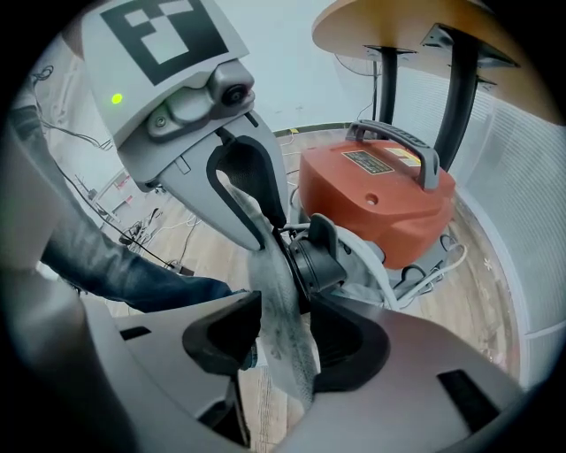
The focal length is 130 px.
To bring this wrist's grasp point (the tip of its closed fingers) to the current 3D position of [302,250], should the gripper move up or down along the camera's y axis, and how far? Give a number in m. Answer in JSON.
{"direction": "up", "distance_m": 0.029}

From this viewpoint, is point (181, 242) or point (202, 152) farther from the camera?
point (181, 242)

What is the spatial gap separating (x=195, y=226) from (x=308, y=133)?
1.661 metres

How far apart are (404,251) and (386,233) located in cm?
3.7

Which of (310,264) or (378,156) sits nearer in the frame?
(310,264)

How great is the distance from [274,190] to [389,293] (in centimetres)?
13.7

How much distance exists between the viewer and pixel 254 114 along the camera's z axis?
93mm

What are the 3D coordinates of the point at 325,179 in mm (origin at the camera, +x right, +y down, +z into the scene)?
(38, -46, 121)

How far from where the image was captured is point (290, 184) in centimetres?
86.9

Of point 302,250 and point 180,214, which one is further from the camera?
point 180,214

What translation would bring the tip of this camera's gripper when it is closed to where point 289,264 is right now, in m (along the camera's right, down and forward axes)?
(0.011, -0.016, 0.020)

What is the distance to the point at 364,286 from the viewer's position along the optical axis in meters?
0.154

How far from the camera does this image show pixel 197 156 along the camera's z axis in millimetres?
74

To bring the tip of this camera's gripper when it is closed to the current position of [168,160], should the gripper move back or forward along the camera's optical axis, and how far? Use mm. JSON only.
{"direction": "back", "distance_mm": 46}

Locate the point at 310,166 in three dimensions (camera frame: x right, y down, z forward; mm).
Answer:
(28, -67, 140)

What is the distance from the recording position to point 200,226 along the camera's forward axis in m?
0.787

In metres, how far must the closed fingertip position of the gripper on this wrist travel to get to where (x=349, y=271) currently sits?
0.075

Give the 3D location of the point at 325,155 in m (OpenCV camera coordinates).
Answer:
(0.050, -0.091, 0.152)

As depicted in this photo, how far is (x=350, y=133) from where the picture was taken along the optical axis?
0.168 metres

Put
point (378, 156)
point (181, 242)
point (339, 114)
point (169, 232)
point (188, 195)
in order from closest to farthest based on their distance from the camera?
point (188, 195) < point (378, 156) < point (181, 242) < point (169, 232) < point (339, 114)

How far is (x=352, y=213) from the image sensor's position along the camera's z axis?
0.108 m

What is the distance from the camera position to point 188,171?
0.236 feet

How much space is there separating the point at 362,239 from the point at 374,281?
7.2 centimetres

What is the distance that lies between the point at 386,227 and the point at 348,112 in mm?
2014

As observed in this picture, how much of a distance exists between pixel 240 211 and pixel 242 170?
2.07 inches

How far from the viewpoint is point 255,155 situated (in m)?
0.106

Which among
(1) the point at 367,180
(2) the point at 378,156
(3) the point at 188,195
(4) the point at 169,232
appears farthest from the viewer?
(4) the point at 169,232
